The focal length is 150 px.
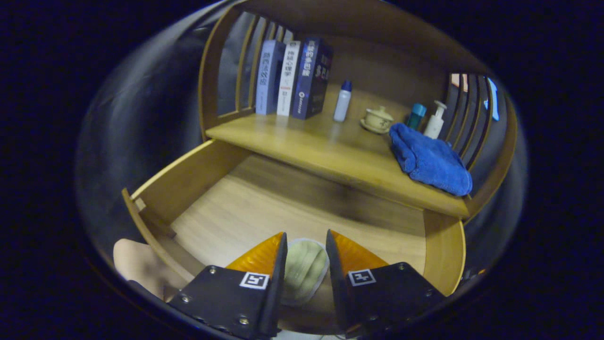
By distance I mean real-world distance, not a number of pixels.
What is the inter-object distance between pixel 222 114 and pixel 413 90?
67.5 cm

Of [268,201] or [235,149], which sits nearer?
[268,201]

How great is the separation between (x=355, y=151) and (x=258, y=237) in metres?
0.22

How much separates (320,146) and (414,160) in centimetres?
15.3

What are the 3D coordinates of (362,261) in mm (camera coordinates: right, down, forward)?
(39, 67, 86)

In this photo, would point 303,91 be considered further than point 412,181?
Yes

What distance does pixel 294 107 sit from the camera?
33.4 cm

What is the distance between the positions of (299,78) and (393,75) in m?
0.29

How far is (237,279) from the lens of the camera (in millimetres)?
61

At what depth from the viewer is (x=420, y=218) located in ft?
0.90

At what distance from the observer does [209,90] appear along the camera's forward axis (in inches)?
7.51

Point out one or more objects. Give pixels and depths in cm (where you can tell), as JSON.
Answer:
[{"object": "blue cloth", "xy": [429, 160], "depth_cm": 18.0}, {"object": "blue cap", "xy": [347, 85], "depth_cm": 32.0}, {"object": "teal bottle", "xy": [416, 115], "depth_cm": 30.1}, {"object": "saucer", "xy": [373, 130], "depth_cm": 35.8}, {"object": "wooden drawer", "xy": [188, 179], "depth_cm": 20.7}, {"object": "pump bottle", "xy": [435, 120]}]

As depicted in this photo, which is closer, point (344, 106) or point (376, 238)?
point (376, 238)

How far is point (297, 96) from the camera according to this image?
313 millimetres

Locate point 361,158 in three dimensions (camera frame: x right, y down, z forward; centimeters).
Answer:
(8.9, -3.3, 23.5)

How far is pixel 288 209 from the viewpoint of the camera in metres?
0.26

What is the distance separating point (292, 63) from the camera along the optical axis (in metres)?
0.26

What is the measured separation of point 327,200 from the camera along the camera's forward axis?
11.28 inches
